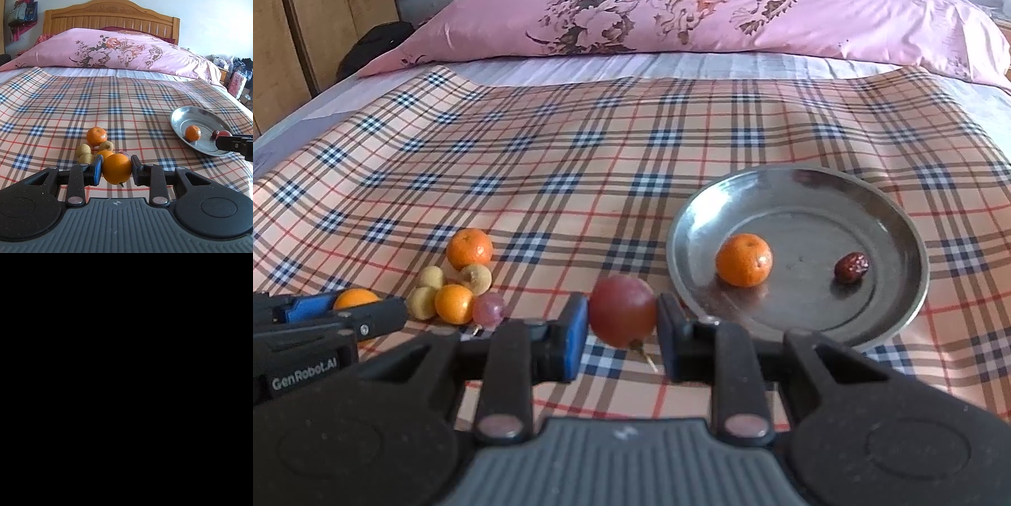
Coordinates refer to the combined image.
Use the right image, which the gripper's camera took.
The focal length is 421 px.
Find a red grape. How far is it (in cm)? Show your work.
Location: (624, 310)
Edges: (622, 275), (622, 348)
Apparent span = 348 - 275 = 73 px
Physical span: about 2.5 cm
Distance = focal length * physical span / apparent span = 421 * 2.5 / 73 = 14.4 cm
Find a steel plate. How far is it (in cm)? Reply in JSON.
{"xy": [903, 299], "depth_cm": 24.9}
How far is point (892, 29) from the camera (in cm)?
73.3
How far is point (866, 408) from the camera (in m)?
0.055
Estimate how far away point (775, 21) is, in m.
0.765
